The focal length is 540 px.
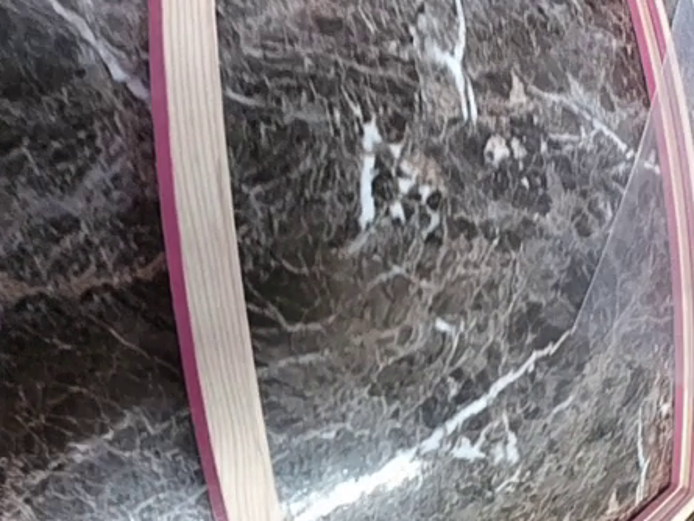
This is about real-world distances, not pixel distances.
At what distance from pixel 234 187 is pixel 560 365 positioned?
0.581 feet

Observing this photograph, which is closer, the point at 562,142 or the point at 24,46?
the point at 24,46

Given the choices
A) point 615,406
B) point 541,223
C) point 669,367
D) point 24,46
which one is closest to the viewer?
point 24,46

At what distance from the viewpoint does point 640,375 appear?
0.289 m

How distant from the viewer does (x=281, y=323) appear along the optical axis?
172 millimetres

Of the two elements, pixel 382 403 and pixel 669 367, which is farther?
pixel 669 367

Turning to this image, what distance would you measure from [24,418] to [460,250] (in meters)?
0.169

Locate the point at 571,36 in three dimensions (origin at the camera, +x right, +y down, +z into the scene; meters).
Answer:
(0.126, -0.127, 0.267)

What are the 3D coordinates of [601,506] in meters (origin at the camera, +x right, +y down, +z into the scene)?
(0.149, 0.143, 0.267)

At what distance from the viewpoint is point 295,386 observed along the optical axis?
173mm

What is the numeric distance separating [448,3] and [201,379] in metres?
0.185

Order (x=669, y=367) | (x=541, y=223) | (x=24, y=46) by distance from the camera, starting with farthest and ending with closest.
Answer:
1. (x=669, y=367)
2. (x=541, y=223)
3. (x=24, y=46)

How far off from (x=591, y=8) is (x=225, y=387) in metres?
0.298

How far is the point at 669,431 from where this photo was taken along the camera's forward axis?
0.313m

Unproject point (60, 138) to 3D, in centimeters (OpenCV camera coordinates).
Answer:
(-8.3, -3.6, 13.8)

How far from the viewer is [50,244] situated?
13.6cm

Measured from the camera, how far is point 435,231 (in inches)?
8.14

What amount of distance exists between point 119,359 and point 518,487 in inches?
7.35

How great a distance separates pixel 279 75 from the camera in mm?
175

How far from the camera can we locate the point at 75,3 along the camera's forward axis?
0.458ft

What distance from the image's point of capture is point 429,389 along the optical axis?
20.2 centimetres

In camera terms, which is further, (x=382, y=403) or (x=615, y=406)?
(x=615, y=406)

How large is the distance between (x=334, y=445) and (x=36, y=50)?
16.2 cm
